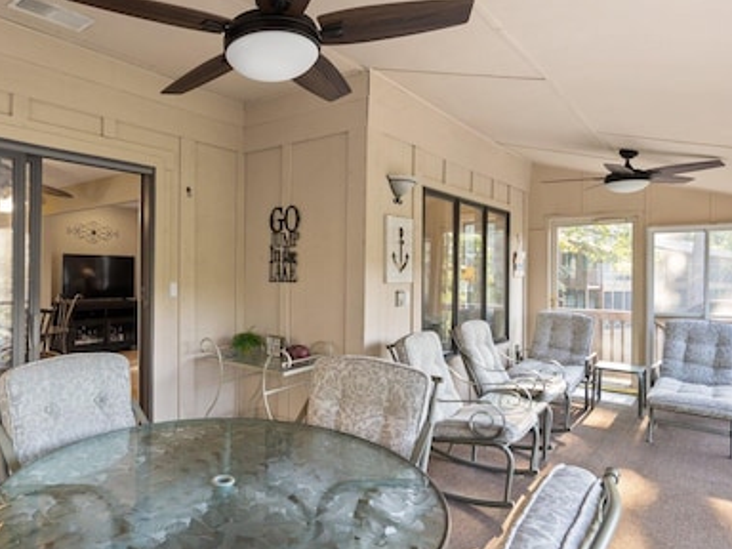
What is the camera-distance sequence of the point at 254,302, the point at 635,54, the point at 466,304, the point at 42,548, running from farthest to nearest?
the point at 466,304
the point at 254,302
the point at 635,54
the point at 42,548

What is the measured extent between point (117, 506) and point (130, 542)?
22 centimetres

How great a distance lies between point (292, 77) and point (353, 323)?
221 cm

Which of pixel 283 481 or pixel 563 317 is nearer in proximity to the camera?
pixel 283 481

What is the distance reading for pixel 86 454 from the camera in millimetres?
1781

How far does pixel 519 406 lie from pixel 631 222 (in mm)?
3536

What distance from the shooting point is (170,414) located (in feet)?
12.5

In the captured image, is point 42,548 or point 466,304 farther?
point 466,304

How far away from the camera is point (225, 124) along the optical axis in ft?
13.9

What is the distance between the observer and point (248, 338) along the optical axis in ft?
13.2

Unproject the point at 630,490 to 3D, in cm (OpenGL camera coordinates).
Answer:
(171, -145, -378)

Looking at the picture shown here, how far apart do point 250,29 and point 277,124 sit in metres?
2.59

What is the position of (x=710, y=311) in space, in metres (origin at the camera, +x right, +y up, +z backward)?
(3.59, -0.40, -6.20)

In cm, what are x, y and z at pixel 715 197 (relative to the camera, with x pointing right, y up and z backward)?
(360, 82, -613)

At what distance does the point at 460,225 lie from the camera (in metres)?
5.34

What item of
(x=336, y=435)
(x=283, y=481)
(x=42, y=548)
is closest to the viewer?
(x=42, y=548)

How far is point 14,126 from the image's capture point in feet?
9.25

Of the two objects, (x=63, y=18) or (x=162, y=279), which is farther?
(x=162, y=279)

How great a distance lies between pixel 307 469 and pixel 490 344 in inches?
143

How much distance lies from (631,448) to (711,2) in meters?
3.63

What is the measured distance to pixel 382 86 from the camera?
3844 mm

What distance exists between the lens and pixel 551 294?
7011 millimetres

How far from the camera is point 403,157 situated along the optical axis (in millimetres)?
4202
